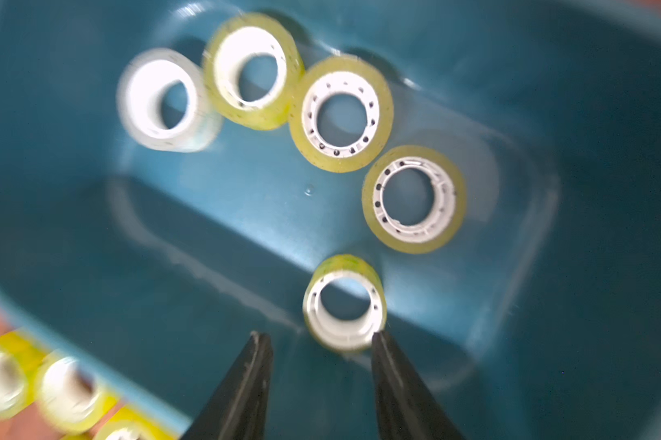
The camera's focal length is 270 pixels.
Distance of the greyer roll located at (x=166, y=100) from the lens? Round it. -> about 0.15m
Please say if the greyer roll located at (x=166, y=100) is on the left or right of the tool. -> left
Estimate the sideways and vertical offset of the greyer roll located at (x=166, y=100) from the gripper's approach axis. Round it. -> left by 0.09m / up by 0.06m
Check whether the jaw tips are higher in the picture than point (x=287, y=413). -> yes
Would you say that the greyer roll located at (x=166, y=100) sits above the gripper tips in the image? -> yes
